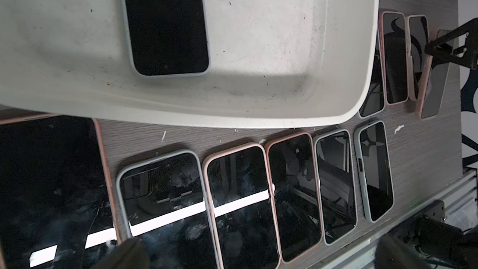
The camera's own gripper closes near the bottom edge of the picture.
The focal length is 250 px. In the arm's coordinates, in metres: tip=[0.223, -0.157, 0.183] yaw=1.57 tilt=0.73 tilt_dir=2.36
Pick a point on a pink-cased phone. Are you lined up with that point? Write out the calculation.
Pink-cased phone: pixel (221, 154)
Going straight down, the gripper lands at: (161, 175)
Error right in the picture: about 0.061 m
Error up in the picture: about 0.016 m
Picture right, in the arm's axes = (cos(yaw), sin(yaw)) = (cos(1.57), sin(1.57)) = (0.001, 1.000)
Picture up, in the arm's axes = (-sin(yaw), cos(yaw)) = (-1.000, 0.001)
Move = error right * picture right + error up * picture up = 0.061 * (0.001, 1.000) + 0.016 * (-1.000, 0.001) = (-0.016, 0.061) m
New position = tip + move = (0.223, -0.157) + (-0.016, 0.061) = (0.207, -0.096) m
Distance to move = sqrt((-0.016)^2 + 0.061^2) = 0.063 m
Lined up (within 0.02 m)? 0.063 >= 0.02, so no
